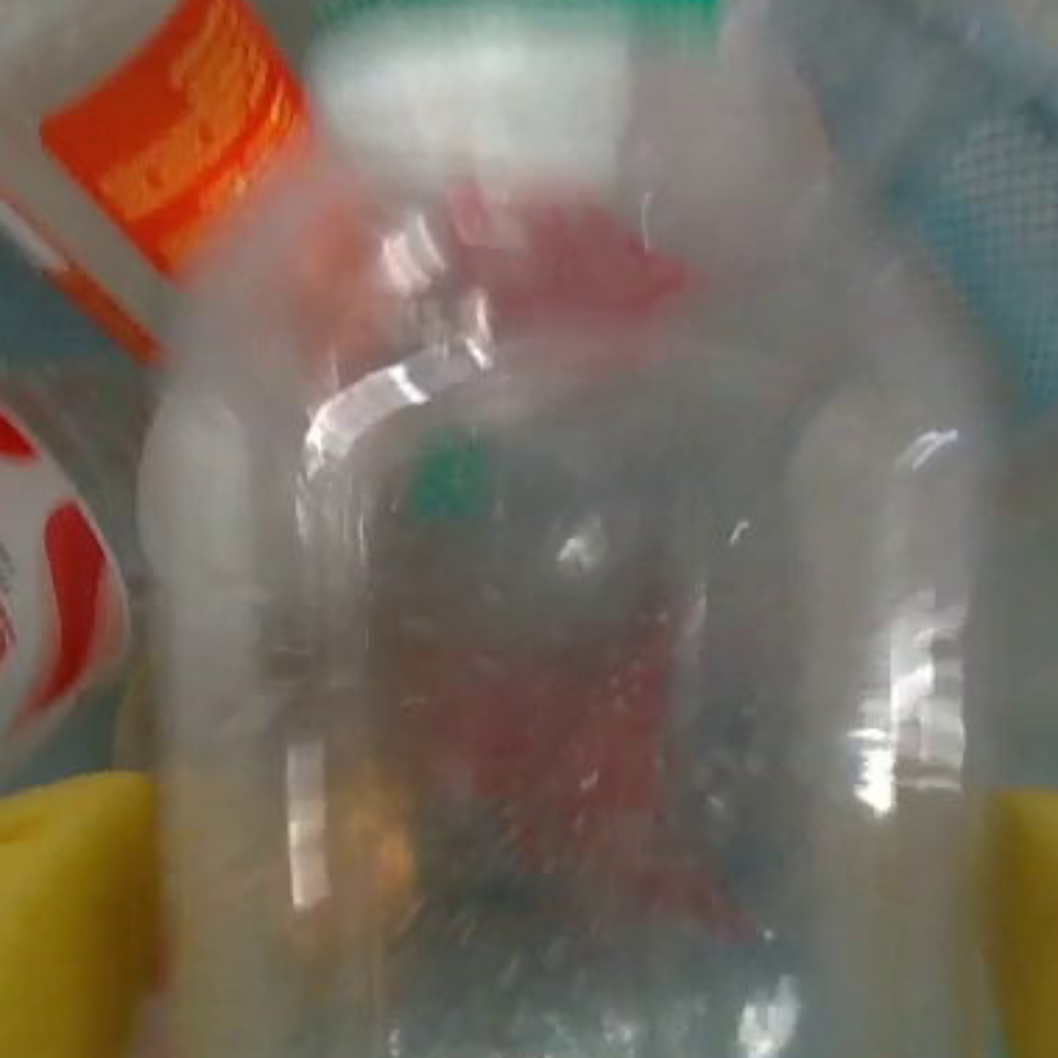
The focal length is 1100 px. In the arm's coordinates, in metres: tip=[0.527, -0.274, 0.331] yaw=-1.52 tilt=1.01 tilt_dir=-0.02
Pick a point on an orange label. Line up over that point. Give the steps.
Orange label: pixel (182, 121)
Going straight down, the gripper lands at: (536, 892)
Error right in the image ≈ -0.056 m
Error up in the image ≈ 0.110 m
Image right, in the arm's axes = (cos(yaw), sin(yaw)) = (cos(-1.52), sin(-1.52)) = (0.051, -0.999)
Image up, in the arm's axes = (-sin(yaw), cos(yaw)) = (0.999, 0.051)
Move = error right × image right + error up × image up = -0.056 × (0.051, -0.999) + 0.110 × (0.999, 0.051) = (0.107, 0.062) m
Target = tip + move = (0.527, -0.274) + (0.107, 0.062) = (0.634, -0.212) m
Length of the move = √(0.107² + 0.062²) = 0.124 m
Lined up already (within 0.02 m)? 0.124 ≥ 0.02, so no
